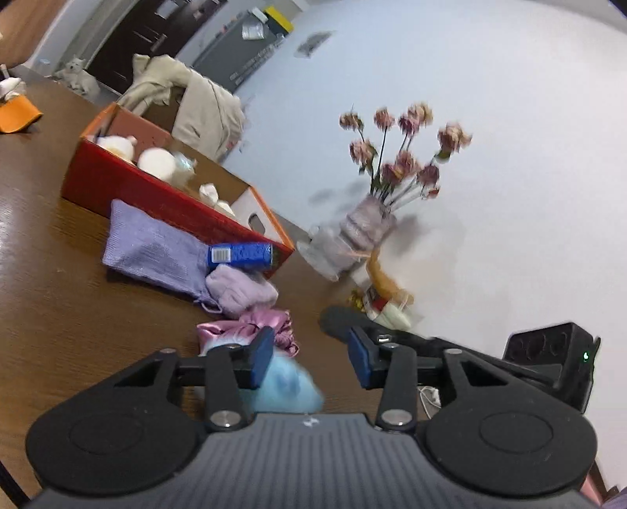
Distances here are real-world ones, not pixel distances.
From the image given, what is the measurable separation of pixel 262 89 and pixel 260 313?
8.025 ft

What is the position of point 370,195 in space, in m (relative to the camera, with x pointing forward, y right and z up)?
(0.871, 0.174, 0.202)

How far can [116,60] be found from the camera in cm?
270.9

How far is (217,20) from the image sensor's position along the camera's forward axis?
9.970 feet

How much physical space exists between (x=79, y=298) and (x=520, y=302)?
0.823 metres

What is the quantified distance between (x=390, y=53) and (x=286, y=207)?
1.052 meters

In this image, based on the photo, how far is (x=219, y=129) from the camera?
42.35 inches

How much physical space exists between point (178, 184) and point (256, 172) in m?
1.278

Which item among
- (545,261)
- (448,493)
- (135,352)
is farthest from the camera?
(545,261)

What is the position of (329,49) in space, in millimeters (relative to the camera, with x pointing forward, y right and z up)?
(1711, 120, 1538)

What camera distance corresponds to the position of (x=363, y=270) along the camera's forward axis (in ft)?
3.127

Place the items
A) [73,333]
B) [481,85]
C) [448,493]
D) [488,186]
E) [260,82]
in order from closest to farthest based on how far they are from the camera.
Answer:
[448,493]
[73,333]
[488,186]
[481,85]
[260,82]

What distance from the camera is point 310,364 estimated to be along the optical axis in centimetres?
36.1

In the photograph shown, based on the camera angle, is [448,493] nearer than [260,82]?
Yes

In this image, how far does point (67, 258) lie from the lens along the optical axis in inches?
7.34

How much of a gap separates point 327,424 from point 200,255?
28.7 centimetres

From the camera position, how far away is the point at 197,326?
241 millimetres

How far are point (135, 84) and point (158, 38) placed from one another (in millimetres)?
3626

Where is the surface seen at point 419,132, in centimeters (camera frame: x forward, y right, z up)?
(98.1, 40.4, 48.9)

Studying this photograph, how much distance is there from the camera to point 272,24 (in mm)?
2276

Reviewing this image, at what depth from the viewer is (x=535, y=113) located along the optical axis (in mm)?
680

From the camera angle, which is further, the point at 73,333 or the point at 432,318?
the point at 432,318
